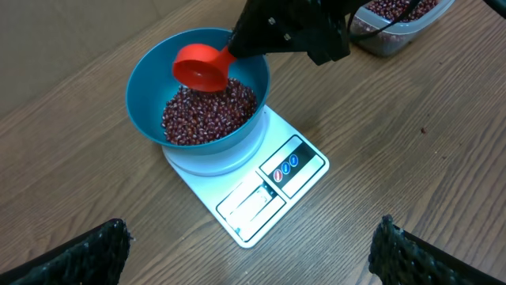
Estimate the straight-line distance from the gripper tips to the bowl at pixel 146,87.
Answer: 28.5 cm
